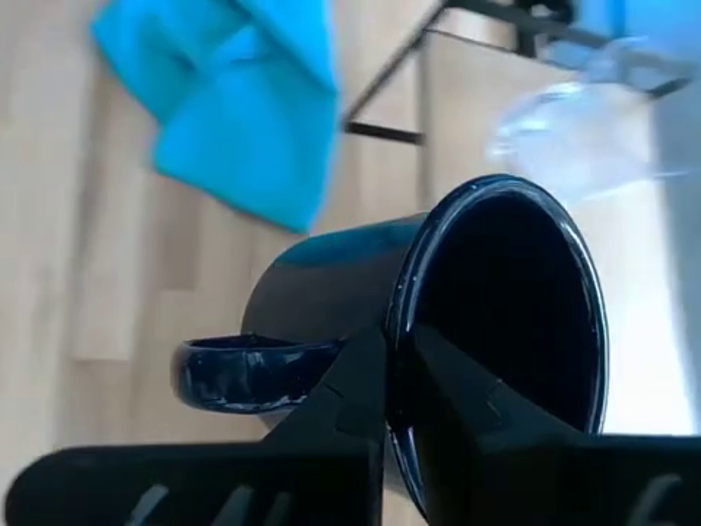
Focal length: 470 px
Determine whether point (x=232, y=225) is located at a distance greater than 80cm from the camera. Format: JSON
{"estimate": false}
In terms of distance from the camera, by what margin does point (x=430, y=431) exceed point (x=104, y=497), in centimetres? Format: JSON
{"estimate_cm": 4.3}
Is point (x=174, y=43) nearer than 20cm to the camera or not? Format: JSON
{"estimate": false}
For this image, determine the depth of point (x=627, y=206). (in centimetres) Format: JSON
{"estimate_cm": 33.7}
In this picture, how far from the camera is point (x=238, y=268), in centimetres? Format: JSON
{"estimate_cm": 37.9}
